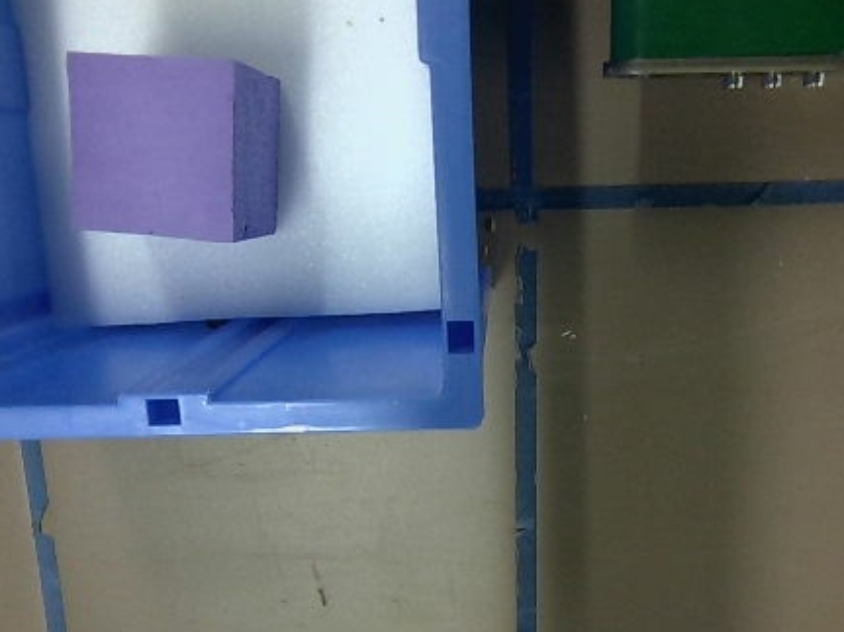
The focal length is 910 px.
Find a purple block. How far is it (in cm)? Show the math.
Location: (163, 145)
Edge pixels: (72, 144), (277, 151)
Size in the image = √((277 - 72)² + (151 - 144)²) = 205 px
True size ≈ 7.6 cm
Depth = focal length · true size / size in the image = 910 · 7.6 / 205 = 33.7 cm
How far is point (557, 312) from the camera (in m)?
0.409
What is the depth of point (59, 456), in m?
0.440
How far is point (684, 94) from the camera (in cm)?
38.2
